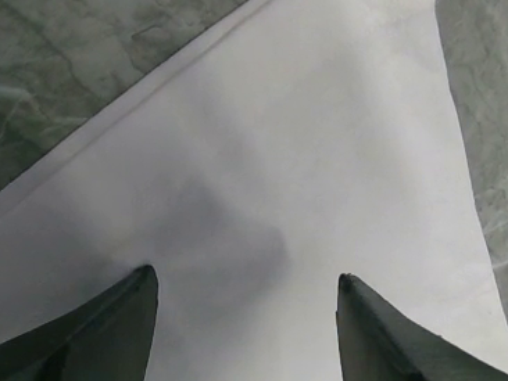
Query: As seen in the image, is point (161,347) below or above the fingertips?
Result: Point (161,347) appears below the fingertips in the image.
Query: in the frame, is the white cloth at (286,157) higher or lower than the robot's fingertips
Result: The white cloth at (286,157) is higher in the frame.
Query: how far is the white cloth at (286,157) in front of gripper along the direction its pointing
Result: The white cloth at (286,157) lies ahead of the gripper tips, along the gripper axis, by 4.0 cm.
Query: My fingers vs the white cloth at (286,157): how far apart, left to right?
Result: The side-to-side move that centers the gripper on the white cloth at (286,157) is 1.2 cm to the right.
